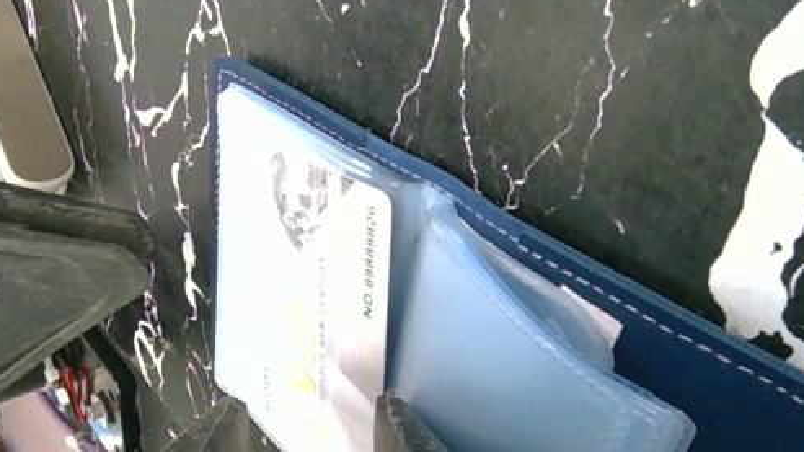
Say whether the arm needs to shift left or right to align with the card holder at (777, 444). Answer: right
